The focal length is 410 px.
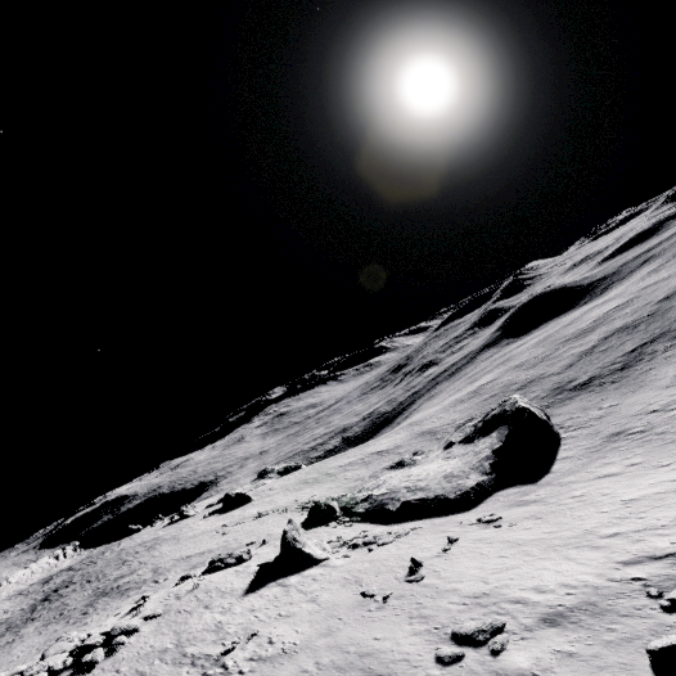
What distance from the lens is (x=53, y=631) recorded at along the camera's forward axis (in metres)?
39.3

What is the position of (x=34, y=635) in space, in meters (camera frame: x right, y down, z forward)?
(-29.21, 28.85, 42.22)

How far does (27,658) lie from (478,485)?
126 feet

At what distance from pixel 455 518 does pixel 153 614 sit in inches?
833

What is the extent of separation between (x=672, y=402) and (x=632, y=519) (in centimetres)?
2266

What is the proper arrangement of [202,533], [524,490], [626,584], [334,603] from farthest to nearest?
[202,533]
[524,490]
[334,603]
[626,584]

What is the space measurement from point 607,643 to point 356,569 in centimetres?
1499

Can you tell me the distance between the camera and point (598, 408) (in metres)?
46.3

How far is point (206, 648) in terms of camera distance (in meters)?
20.5

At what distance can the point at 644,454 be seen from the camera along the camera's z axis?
29.2m

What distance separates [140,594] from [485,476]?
104 ft

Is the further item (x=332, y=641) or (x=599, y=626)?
(x=332, y=641)

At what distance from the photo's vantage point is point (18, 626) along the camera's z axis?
172 ft

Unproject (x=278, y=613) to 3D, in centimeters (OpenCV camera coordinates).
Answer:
(-303, 1445, 2205)

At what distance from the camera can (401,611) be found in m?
19.0

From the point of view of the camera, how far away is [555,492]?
29.3m

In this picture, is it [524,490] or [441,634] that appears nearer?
[441,634]

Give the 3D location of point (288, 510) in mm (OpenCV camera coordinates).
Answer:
(-6199, 22538, 54380)

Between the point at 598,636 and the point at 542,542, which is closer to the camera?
the point at 598,636

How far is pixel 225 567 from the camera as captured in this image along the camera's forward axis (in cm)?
3142

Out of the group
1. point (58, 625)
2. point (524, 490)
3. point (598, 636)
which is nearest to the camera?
point (598, 636)

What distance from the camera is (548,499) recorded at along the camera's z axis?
28.6 meters

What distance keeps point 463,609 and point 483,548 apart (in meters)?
6.70
